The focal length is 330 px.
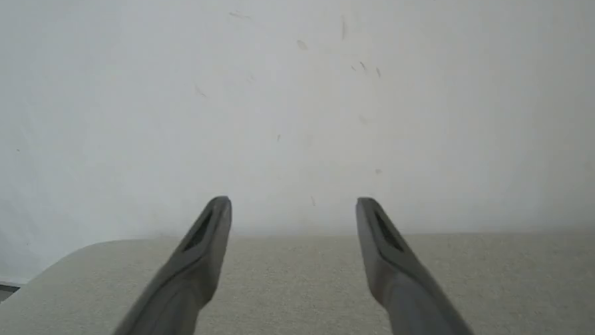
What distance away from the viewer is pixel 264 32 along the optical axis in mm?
484

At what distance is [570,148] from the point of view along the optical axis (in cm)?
41.8

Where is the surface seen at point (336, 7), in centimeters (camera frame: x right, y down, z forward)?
(5.1, -21.3, 43.4)

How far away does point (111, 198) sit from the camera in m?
0.803

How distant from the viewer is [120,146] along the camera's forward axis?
2.314 ft

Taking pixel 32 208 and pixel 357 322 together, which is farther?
pixel 32 208

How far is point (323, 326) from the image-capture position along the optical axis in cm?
31.3

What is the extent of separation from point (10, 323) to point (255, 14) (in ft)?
1.880

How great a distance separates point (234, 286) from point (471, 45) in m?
0.416

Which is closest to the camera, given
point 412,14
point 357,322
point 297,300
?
point 357,322

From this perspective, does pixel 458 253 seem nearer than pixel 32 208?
Yes

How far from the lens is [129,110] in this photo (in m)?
0.648

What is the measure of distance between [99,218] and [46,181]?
180 millimetres

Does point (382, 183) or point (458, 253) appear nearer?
point (458, 253)

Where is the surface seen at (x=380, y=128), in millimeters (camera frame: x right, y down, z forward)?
(123, -59, 491)

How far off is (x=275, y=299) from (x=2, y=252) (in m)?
1.383

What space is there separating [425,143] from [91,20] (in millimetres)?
612

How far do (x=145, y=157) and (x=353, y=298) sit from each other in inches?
21.40

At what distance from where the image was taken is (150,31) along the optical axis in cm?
54.9

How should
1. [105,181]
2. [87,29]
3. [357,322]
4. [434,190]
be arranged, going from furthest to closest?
[105,181] > [87,29] > [434,190] > [357,322]

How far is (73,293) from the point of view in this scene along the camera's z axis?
0.490m

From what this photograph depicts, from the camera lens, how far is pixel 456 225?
524mm

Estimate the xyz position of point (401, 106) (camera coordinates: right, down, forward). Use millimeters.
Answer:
(147, -87, 466)
